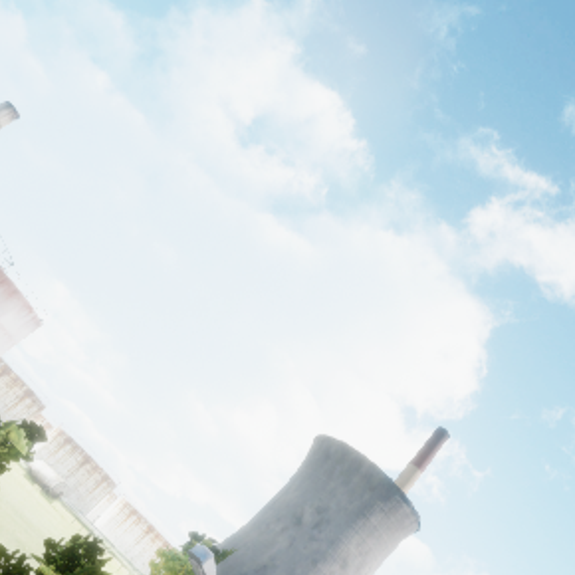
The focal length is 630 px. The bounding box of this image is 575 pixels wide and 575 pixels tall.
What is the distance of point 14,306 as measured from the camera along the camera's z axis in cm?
5674

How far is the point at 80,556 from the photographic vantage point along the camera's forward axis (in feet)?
77.9

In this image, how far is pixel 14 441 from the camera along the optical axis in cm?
2665

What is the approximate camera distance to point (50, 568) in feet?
74.5

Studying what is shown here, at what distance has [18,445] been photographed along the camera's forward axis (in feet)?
87.1
